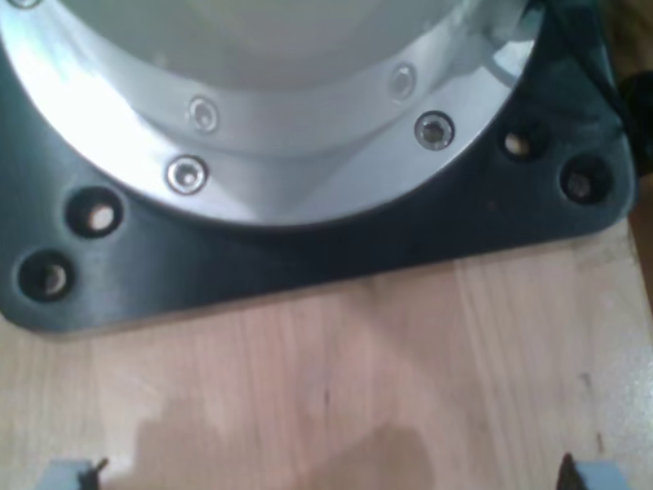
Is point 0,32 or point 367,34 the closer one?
point 367,34

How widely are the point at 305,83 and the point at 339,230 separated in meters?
0.064

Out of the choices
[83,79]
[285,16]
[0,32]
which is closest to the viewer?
[285,16]

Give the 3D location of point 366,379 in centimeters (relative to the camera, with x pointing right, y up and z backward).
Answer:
(0.9, -3.0, -17.7)

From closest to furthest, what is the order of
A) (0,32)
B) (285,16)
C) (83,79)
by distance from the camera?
(285,16) → (83,79) → (0,32)

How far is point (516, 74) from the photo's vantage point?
0.167m

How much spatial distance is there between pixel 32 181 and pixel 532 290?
0.115 m

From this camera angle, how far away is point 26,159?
178 mm

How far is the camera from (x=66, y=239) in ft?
0.577

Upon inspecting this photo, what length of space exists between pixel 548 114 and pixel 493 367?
60 mm

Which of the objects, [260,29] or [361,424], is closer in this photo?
[260,29]

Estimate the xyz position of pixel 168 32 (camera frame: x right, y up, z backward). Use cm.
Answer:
(-1.8, 2.4, -9.1)

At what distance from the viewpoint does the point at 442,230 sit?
17.5cm

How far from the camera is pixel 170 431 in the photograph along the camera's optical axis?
0.175 metres

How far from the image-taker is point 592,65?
0.582 ft

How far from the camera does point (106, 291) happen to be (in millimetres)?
175

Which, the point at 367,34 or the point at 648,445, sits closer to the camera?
the point at 367,34

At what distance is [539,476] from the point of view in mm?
175

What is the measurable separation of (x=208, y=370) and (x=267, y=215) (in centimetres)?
4.0

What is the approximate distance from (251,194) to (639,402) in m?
0.099

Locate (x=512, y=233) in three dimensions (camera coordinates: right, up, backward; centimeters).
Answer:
(4.2, 0.3, -17.8)

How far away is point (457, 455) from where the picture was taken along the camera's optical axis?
0.575ft

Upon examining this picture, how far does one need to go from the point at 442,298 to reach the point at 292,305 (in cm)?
3.5
